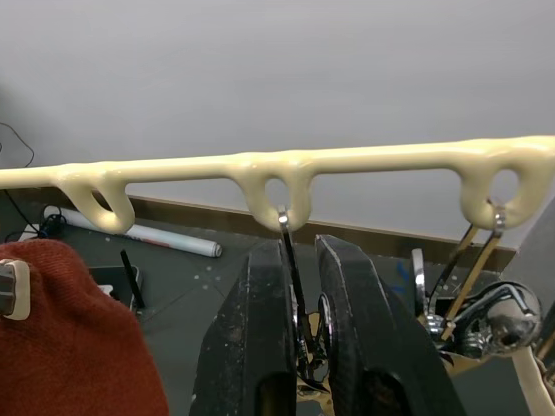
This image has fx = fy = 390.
I need to know which of point (484, 167) and point (136, 165) is farther from the camera.
(A) point (136, 165) (B) point (484, 167)
A
distance camera point (534, 307)
(A) 17.5 cm (B) 10.6 cm (C) 6.4 cm (D) 3.8 cm
A
Would you say point (174, 253) lies more than 300 cm from where the camera is?
(A) Yes (B) No
B
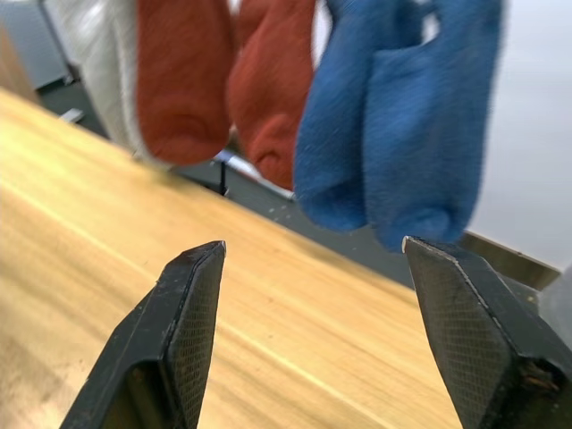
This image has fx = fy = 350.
I need to know which of point (394, 368) and point (128, 141) is farther from the camera.
(A) point (128, 141) (B) point (394, 368)
A
distance camera the blue socks at (402, 125)
(A) 10.1 cm (B) 20.0 cm
B
Would you say point (28, 200) lies more than 10 cm from where the camera is?
(A) No (B) Yes
B
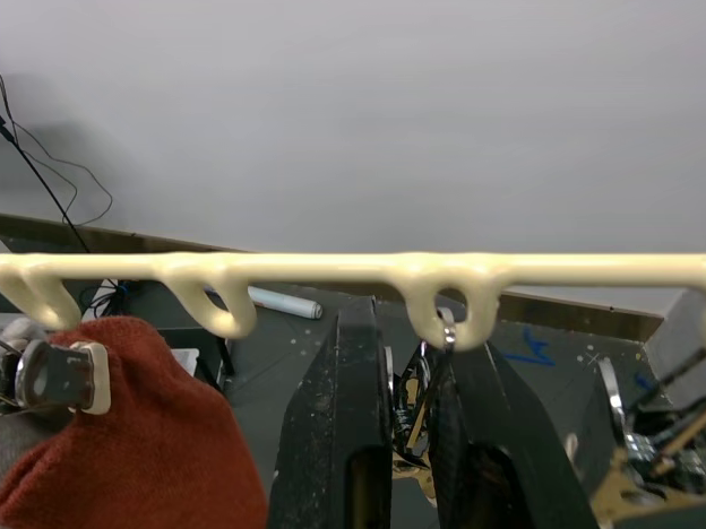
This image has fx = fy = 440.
I need to know which of point (216, 399) and the metal clip at (419, 388) is farther from the camera.
(A) point (216, 399) (B) the metal clip at (419, 388)
A
distance camera point (80, 371)
(A) 12.8 cm (B) 39.7 cm (C) 22.6 cm (D) 70.0 cm
A
Would you say point (360, 348) lies more than 3 cm from where the camera is?
(A) No (B) Yes
B
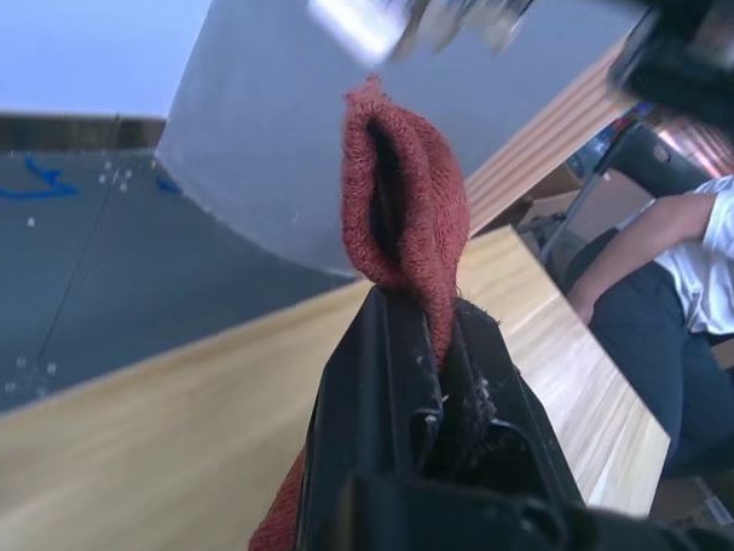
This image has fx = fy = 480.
I need to know which of the seated person at (711, 264) and point (394, 113) is farther from the camera.
(A) the seated person at (711, 264) (B) point (394, 113)
A
distance camera the rust-red sock at (398, 191)
(A) 4.7 cm (B) 7.6 cm
B
Would you say point (729, 236) lies more than 50 cm from where the camera is?
(A) Yes (B) No
A
